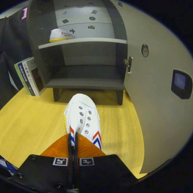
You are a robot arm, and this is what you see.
Q1. What's the depth of the wooden floor at (x=26, y=126) in this frame? (Unit: cm)
A1. 26.2 centimetres

Q2. What's the depth of the spot at pixel (x=27, y=91) in this frame? (Unit: cm)
A2. 41.0 centimetres

Q3. What's the depth of the spot at pixel (x=31, y=58) in this frame? (Unit: cm)
A3. 33.1 centimetres

Q4. What's the depth of the spot at pixel (x=5, y=96) in this frame? (Unit: cm)
A4. 51.6 centimetres

Q5. What's the depth of the spot at pixel (x=49, y=78) in this frame? (Unit: cm)
A5. 34.2 centimetres

